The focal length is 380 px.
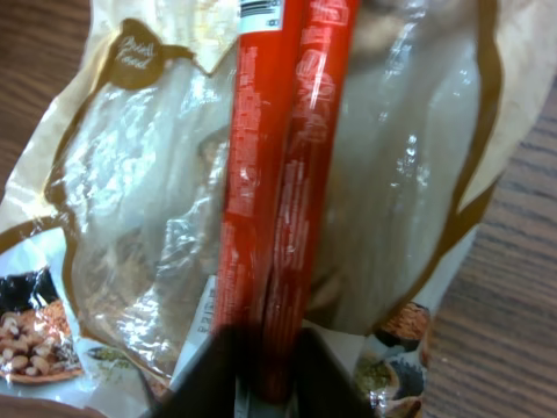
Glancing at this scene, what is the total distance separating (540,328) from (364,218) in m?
0.06

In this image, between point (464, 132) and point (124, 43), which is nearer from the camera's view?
point (464, 132)

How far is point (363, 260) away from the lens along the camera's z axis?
0.09 meters

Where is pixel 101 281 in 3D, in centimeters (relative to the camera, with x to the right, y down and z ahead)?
(-5.1, 2.1, 10.8)

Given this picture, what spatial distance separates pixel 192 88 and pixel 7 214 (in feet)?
0.24

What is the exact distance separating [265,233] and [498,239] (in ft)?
0.22

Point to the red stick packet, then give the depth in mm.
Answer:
(276,174), 79 mm

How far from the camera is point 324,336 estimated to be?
90 mm

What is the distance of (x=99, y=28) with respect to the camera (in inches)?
4.85

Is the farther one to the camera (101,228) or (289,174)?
(101,228)

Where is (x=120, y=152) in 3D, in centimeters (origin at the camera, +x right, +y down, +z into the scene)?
(-4.8, -1.7, 11.2)

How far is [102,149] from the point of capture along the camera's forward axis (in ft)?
0.37

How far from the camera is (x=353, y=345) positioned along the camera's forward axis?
90 millimetres

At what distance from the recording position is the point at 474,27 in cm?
8.4

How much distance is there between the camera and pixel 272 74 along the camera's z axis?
0.08 metres

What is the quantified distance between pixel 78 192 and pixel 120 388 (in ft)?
0.20

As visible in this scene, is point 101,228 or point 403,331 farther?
point 101,228

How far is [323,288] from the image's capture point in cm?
9.2
